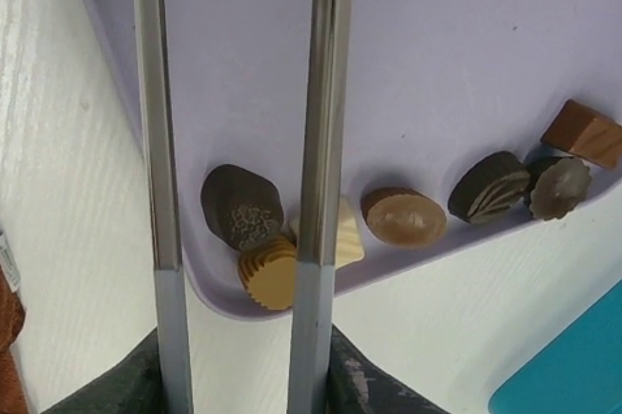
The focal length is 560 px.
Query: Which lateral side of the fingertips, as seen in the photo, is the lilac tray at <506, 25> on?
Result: Right.
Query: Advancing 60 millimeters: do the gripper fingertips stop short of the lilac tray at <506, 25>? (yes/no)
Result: Yes.
